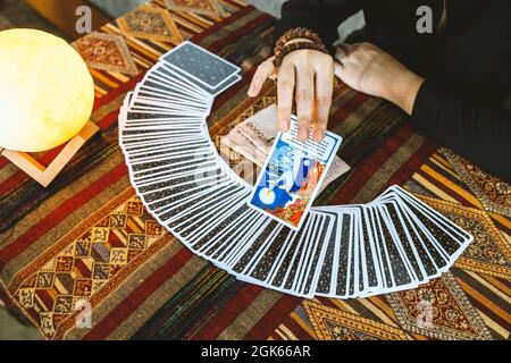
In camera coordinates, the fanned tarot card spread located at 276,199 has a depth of 0.751 m.
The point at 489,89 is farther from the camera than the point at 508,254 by 0.129 m.
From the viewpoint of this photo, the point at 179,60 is 0.901 m away.
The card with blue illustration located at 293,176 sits 0.754 m from the camera.
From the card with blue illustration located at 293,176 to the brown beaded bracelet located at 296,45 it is 0.167 m.
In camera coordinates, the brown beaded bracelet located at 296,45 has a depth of 0.808 m.
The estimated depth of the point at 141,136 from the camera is 0.812 m.
